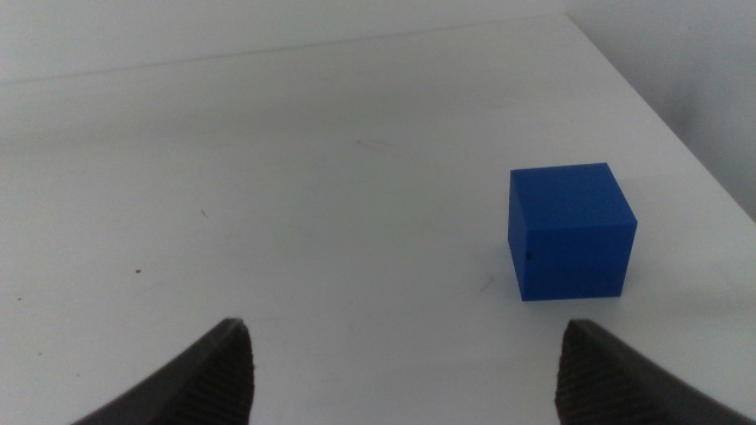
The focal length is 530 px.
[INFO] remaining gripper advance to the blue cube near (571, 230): 136 millimetres
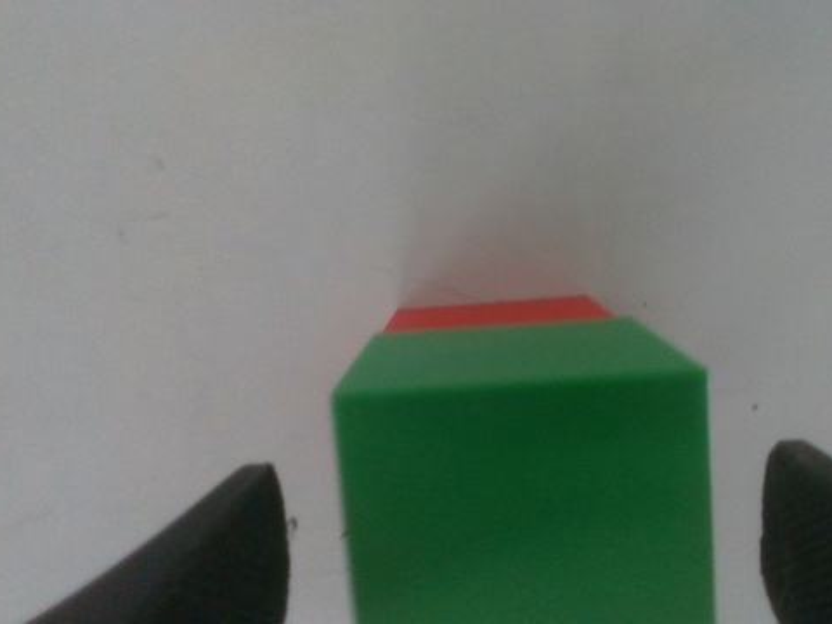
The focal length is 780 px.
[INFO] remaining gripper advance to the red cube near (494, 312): 72 millimetres
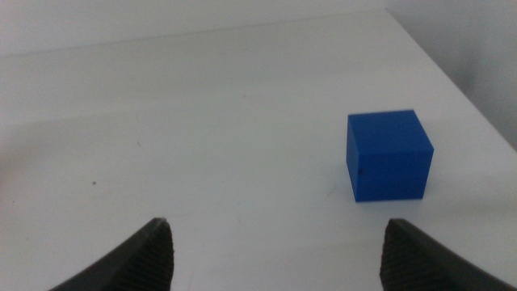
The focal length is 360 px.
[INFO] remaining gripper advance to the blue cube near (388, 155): 138 millimetres
